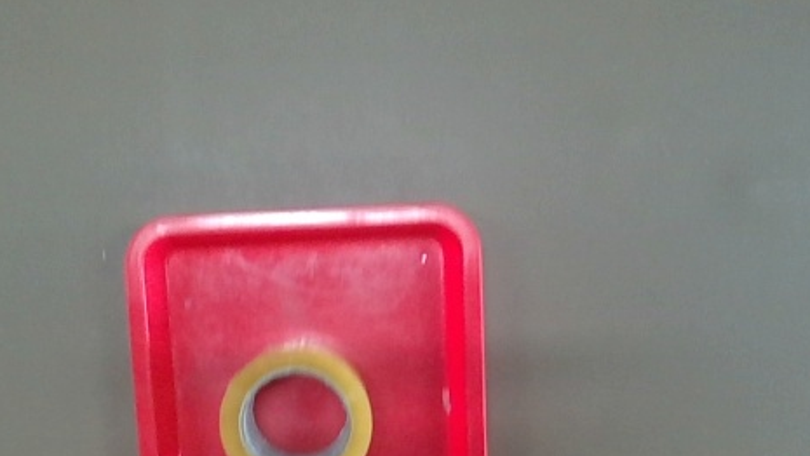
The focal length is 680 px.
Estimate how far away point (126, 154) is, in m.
0.52
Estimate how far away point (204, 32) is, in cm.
51.4
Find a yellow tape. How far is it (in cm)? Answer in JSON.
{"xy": [303, 359], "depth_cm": 49.0}
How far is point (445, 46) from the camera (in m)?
0.52
